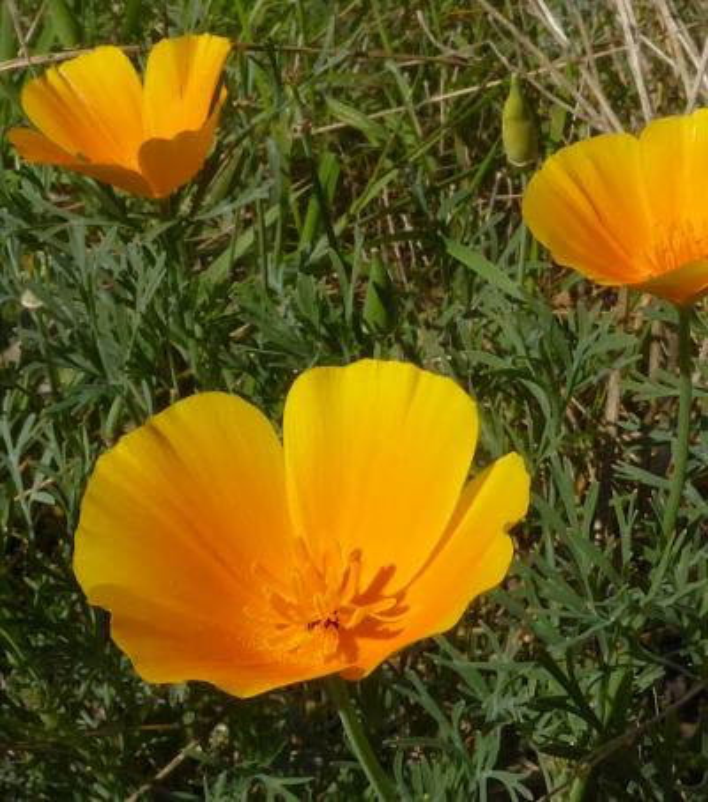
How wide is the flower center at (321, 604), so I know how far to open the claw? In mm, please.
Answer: Around 23 mm
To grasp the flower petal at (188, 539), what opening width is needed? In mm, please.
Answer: Around 41 mm
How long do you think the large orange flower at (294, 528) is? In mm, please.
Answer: Around 67 mm
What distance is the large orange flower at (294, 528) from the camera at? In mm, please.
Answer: Around 310 mm
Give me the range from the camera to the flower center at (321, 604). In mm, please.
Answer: Around 298 mm
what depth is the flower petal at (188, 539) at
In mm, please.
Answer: Around 300 mm
